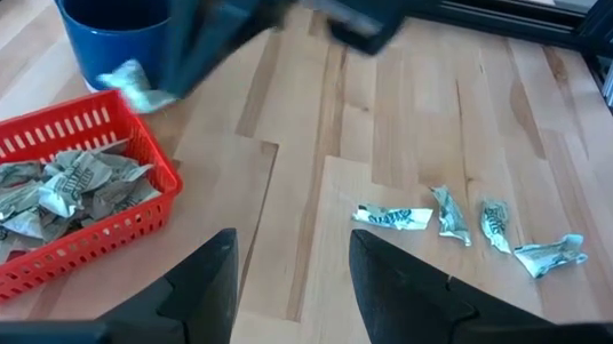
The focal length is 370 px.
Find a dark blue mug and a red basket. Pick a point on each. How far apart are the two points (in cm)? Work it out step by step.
Dark blue mug: at (112, 4), depth ≈ 34.9 cm
Red basket: at (92, 121), depth ≈ 29.0 cm
Offset across the image ≈ 12.2 cm
Depth offset = 34.9 - 29.0 = 5.9 cm
Distance = √(offset across the image² + depth offset²) = √(12.2² + 5.9²) = 13.6 cm
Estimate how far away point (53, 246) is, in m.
0.21
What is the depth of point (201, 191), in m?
0.31
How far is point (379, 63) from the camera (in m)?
0.43
